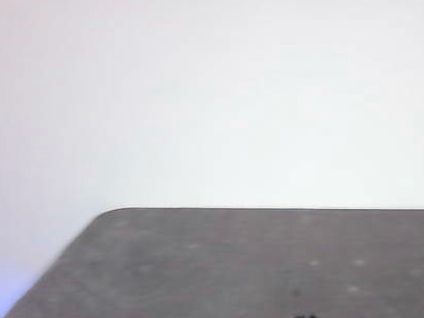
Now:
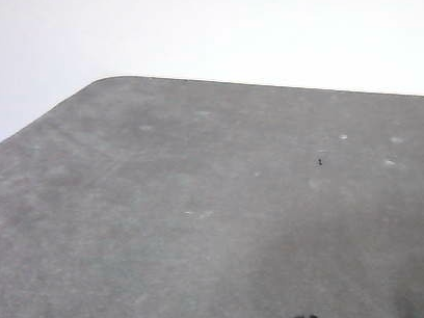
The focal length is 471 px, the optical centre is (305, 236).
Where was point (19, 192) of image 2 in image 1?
out of view
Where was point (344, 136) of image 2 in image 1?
[315, 262]
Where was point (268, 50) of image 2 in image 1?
[246, 181]
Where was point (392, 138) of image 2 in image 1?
[354, 261]
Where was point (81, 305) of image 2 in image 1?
out of view
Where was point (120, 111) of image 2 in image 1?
[121, 251]
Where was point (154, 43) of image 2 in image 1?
[148, 181]
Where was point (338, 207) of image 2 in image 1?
out of view
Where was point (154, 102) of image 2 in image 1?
[150, 237]
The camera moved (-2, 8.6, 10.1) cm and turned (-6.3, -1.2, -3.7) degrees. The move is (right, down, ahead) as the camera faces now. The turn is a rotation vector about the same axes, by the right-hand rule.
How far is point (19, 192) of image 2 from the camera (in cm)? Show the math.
Same point in image 1: out of view, so can't triangulate
Depth by eye ≈ 41.3 cm
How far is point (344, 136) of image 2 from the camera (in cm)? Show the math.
Same point in image 1: (315, 262)
Lens distortion: small
With the camera's turn undone = (315, 262) rotated by (6.3, 1.2, 3.7) degrees = (325, 211)
Disparity in y = 211 - 136 = 75 px
Pixels from centre = 211 - 236 = -25 px
Depth = (focal length * move down - pixels from centre * move ahead) / disparity = (471 * 8.6 - (-25) * 10.1) / 75 = (4050.6 - (-252.5)) / 75 = 4303.1 / 75 = 57.4 cm
